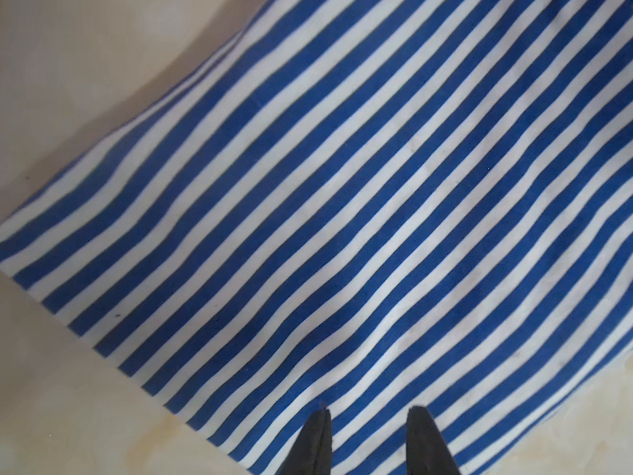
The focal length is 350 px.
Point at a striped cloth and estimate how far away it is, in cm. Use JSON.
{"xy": [469, 161], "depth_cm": 12.5}
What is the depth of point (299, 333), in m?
0.14
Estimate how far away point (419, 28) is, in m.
0.12
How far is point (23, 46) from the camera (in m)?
0.12
